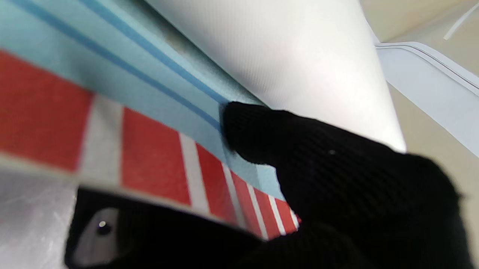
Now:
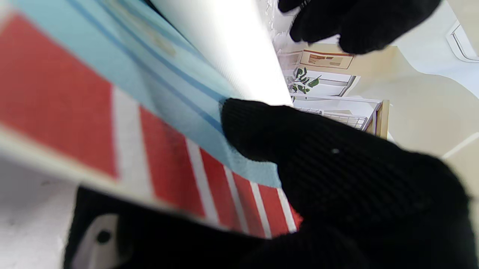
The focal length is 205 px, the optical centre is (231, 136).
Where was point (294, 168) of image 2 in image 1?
on the gripper
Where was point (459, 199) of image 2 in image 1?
on the gripper
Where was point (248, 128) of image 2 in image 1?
on the gripper
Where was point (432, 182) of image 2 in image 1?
on the gripper
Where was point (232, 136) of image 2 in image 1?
on the gripper
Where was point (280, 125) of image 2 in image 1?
on the gripper
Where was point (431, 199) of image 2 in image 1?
on the gripper
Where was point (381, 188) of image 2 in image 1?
on the gripper
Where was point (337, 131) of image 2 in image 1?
on the gripper
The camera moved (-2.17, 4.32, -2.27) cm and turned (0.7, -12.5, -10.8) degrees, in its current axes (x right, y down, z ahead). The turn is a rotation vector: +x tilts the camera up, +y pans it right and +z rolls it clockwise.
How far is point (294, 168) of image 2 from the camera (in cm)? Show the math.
Match in image 1: it moves with the camera, so can't triangulate
Depth ≈ 6.5 cm
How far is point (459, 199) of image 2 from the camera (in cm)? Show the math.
Match in image 1: it moves with the camera, so can't triangulate
Depth ≈ 4.2 cm
